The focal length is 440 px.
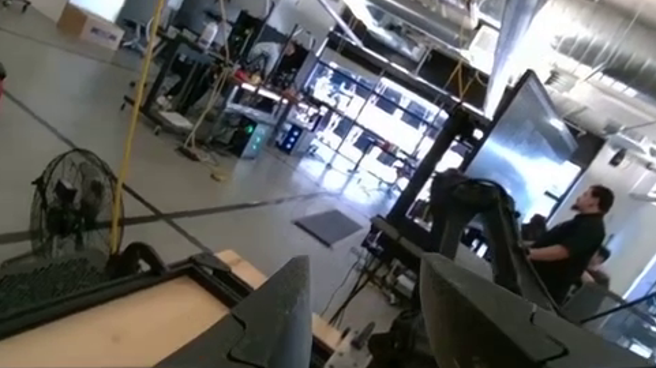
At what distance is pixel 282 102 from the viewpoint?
5327mm

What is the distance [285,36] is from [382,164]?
191.0cm

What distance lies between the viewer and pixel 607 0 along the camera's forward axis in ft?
11.77

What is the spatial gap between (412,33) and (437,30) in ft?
1.66

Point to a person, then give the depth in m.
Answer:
(572, 233), 3.049 m

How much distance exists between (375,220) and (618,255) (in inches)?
193.64

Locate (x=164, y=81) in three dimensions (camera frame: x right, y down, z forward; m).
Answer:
(-1.815, -1.141, 4.877)

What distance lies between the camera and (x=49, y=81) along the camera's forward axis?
12.873 feet

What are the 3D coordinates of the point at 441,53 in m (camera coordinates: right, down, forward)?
(1.384, -1.594, 5.440)

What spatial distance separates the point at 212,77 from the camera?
4.81 metres

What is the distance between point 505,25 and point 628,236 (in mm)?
3115

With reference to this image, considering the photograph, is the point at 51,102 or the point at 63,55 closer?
the point at 51,102

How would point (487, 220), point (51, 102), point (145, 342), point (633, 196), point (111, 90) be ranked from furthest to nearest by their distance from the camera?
point (633, 196)
point (111, 90)
point (51, 102)
point (487, 220)
point (145, 342)

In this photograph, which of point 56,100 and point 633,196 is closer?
point 56,100

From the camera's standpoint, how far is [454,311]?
0.276 ft

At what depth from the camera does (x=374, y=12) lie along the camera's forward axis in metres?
5.42

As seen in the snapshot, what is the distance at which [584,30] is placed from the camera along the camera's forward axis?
11.926 feet

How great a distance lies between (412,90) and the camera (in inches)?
208.33
